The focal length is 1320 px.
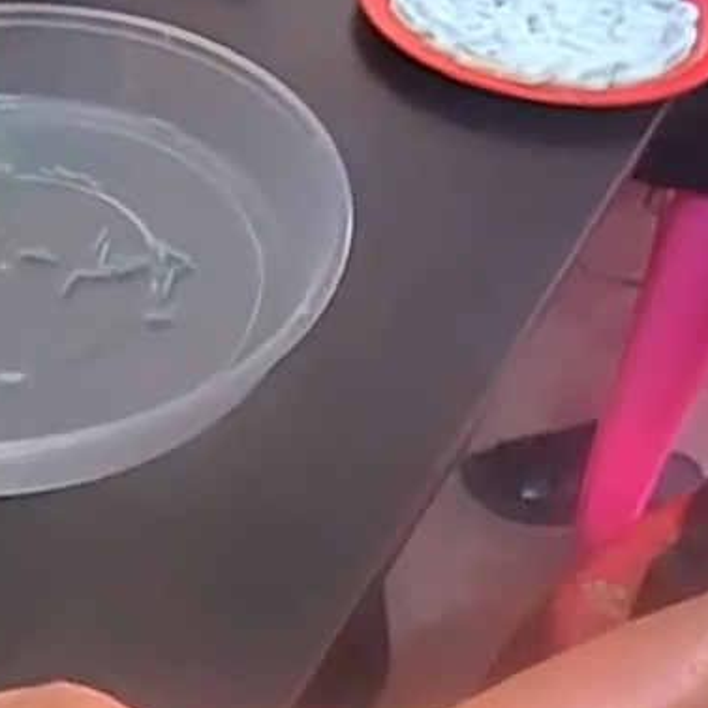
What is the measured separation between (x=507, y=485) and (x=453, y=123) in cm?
83.5

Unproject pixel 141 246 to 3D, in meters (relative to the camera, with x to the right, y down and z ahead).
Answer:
(-0.077, -0.039, 0.473)

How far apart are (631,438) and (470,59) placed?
70.9cm

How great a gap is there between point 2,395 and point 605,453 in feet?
2.874

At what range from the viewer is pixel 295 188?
1.554 ft

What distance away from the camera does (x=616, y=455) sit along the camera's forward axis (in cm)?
122.8

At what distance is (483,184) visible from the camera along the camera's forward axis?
589mm

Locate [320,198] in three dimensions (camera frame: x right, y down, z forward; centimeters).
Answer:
(-1.2, -5.4, 45.7)

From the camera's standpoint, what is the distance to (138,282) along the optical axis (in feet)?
1.520

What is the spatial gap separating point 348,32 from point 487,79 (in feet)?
0.258

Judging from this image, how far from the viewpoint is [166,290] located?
0.458 m

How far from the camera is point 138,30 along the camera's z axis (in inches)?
20.31

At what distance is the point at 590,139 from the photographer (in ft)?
1.874

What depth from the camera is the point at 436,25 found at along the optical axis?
1.929ft

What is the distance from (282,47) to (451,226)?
12.2 centimetres

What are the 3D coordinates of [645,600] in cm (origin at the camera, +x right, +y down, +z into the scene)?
(16.6, 14.1, 77.7)

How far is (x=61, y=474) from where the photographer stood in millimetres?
381
